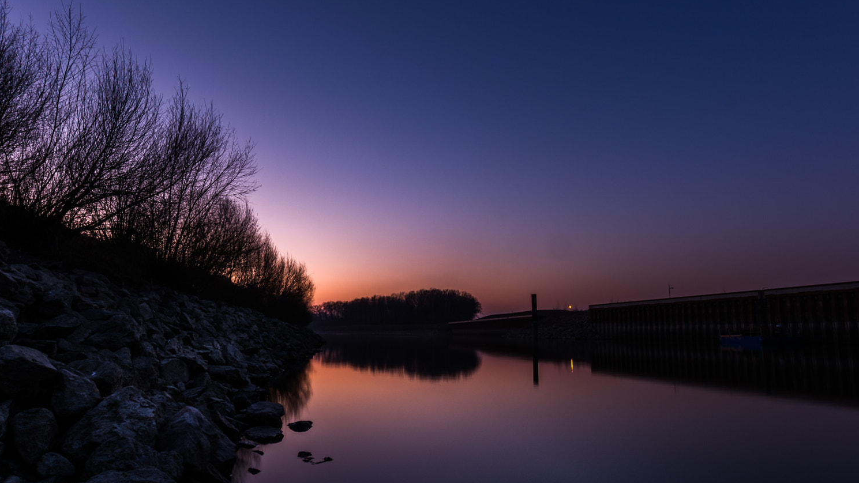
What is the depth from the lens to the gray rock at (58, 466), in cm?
419.9
